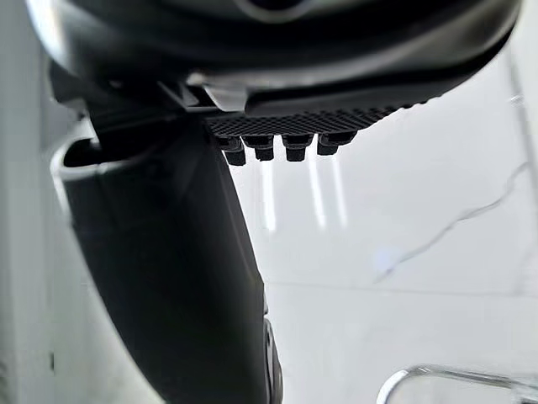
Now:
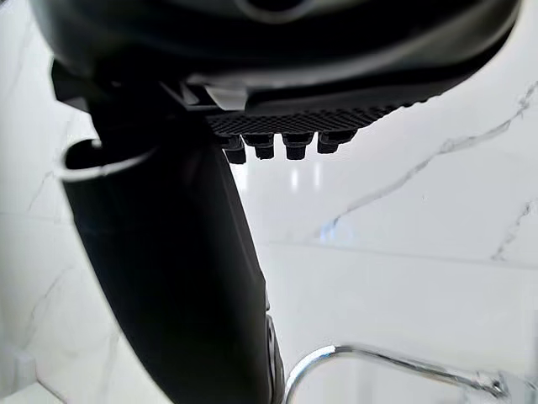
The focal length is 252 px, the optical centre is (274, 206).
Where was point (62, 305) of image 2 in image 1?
hidden
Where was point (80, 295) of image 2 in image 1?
hidden
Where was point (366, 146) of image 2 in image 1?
[408, 224]
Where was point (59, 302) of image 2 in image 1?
hidden
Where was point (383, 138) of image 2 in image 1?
[419, 219]
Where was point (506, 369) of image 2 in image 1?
out of view
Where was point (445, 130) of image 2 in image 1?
[461, 214]
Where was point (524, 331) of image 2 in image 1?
out of view
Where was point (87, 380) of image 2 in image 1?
out of view
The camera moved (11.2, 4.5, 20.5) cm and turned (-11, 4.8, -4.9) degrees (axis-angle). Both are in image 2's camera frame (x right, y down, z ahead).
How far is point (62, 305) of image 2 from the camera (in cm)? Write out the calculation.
In image 1: hidden, so can't triangulate
Estimated depth ≈ 80.8 cm
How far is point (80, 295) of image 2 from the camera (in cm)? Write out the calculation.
In image 1: hidden, so can't triangulate
Estimated depth ≈ 74.4 cm
